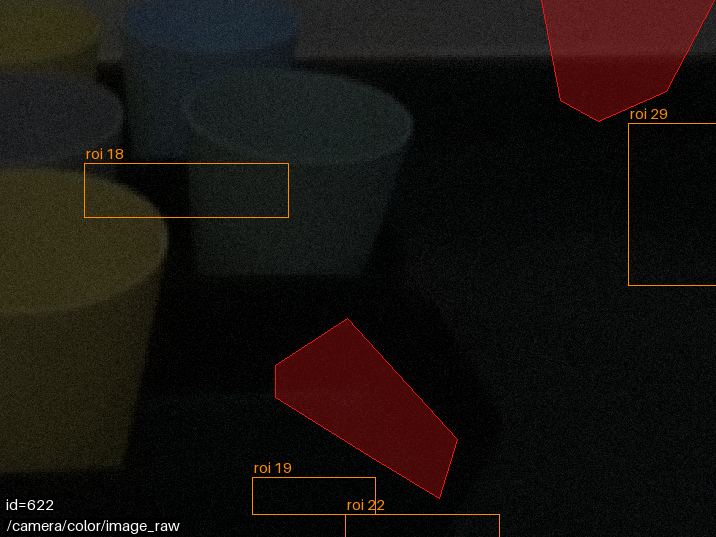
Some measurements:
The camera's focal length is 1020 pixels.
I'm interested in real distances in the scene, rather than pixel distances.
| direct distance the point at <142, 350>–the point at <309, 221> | 3.2 in |
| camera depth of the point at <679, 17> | 21.4 in |
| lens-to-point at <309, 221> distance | 12.8 in |
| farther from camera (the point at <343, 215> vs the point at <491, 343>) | the point at <491, 343> |
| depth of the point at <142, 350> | 10.4 in |
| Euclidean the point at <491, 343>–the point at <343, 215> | 3.9 in |
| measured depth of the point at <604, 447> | 14.0 in |
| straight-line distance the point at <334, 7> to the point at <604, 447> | 9.3 in |
